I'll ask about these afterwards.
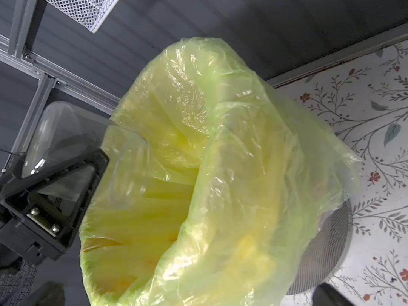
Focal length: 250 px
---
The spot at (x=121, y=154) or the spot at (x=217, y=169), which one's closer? the spot at (x=217, y=169)
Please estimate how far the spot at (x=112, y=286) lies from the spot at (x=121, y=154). approx. 119 millimetres
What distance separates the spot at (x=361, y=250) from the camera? approx. 345 millimetres
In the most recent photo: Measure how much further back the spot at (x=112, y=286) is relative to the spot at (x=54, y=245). approx. 50 millimetres
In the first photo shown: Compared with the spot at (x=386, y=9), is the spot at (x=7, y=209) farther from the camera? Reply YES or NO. NO
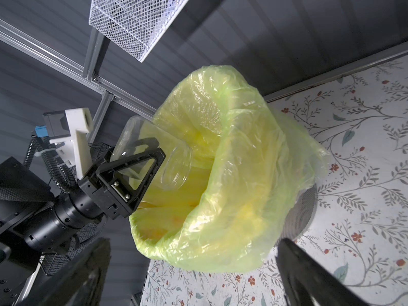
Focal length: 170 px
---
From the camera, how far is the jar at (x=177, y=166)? approx. 260 millimetres
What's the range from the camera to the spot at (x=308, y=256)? approx. 81 millimetres
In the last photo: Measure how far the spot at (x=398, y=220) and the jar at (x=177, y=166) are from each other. approx. 332 millimetres
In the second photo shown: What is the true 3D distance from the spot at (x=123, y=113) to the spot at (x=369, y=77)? approx. 784 millimetres
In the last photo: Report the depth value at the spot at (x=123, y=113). approx. 739 millimetres
